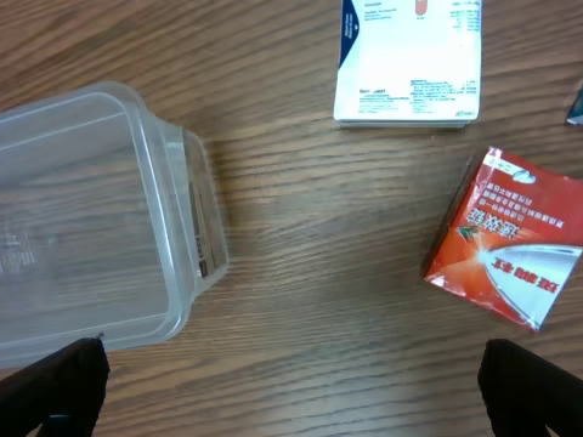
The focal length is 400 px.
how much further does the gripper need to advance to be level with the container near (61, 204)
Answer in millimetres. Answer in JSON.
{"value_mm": 222}
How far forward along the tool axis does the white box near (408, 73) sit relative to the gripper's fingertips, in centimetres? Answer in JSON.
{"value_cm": 16.3}
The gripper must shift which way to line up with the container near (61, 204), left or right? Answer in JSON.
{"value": "left"}
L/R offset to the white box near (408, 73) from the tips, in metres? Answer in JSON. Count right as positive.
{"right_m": 0.067}
